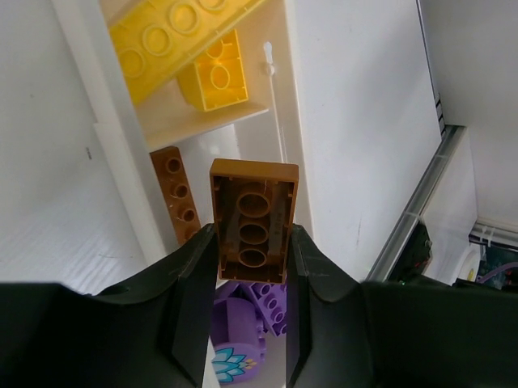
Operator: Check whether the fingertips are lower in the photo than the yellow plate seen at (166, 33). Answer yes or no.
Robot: yes
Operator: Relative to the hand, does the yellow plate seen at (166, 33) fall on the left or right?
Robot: left
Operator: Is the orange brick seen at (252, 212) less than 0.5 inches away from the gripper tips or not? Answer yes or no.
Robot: no
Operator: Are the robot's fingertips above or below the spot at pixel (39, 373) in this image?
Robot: above
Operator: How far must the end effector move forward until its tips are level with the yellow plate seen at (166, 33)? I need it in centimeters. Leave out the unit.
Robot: 6.7
